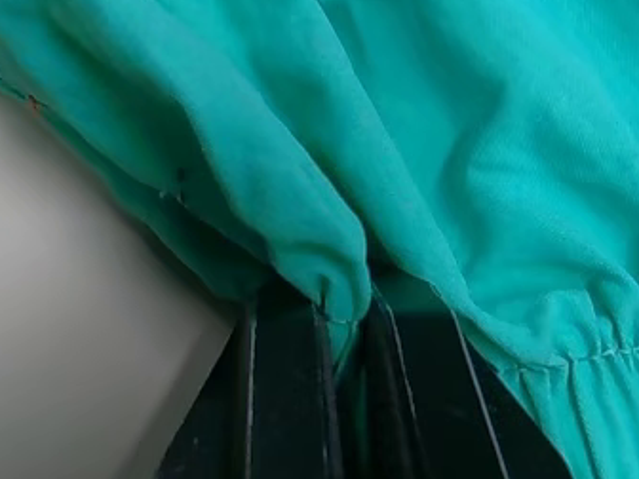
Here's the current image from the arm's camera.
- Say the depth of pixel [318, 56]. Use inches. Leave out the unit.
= 3.6
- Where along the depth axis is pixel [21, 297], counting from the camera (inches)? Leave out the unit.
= 3.8
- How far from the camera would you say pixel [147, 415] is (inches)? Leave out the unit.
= 3.6
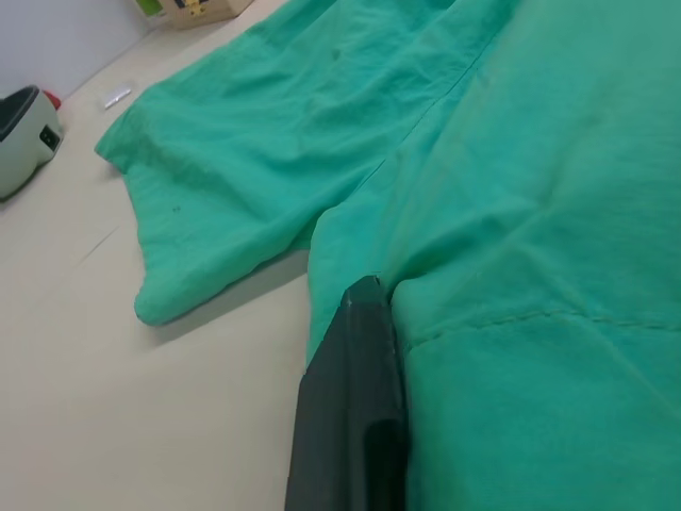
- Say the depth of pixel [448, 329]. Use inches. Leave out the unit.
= 2.6
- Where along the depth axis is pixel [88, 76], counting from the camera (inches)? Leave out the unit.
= 23.9
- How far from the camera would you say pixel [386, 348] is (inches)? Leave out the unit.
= 2.6
